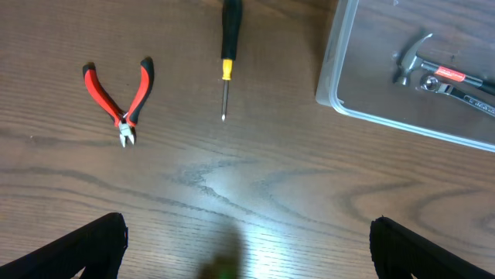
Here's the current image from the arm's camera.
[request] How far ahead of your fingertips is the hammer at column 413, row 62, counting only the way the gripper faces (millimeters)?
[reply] 254 mm.
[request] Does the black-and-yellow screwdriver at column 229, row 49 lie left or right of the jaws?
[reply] Left.
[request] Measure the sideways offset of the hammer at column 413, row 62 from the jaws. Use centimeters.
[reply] 20.6 cm to the right.
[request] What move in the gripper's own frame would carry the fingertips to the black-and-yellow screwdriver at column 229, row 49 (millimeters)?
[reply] 24 mm to the left, then 36 mm up, then 247 mm forward.
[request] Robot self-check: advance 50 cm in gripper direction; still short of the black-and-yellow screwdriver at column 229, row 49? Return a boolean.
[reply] False
